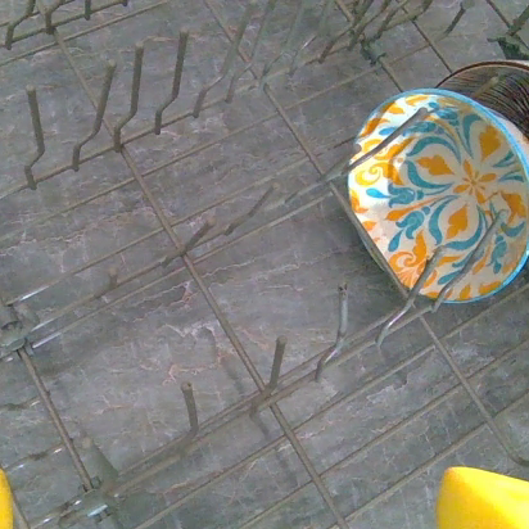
Would the dish rack seen at (x=52, y=186) have to move rightward in the picture to reach its centre?
1. yes 2. no
1

Sweeping your eyes across from the left edge, would the dish rack seen at (x=52, y=186) be seen before or after the midpoint?
1. after 2. before
2

